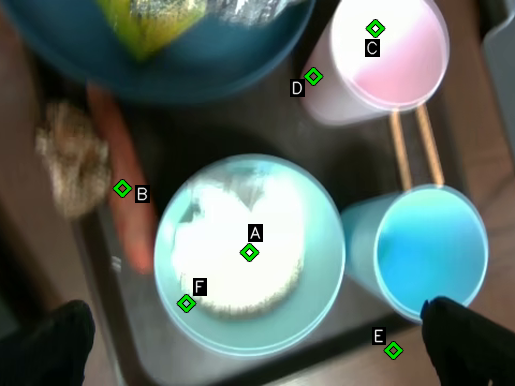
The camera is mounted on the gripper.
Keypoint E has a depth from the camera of twenty-eight centimetres.
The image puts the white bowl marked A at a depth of twenty-five centimetres.
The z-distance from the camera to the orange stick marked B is twenty-two centimetres.
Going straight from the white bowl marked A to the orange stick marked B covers ten centimetres.
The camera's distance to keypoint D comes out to twenty-three centimetres.
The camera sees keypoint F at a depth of twenty-three centimetres.
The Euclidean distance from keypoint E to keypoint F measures eighteen centimetres.
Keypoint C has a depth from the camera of twenty-two centimetres.
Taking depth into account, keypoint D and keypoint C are five centimetres apart.
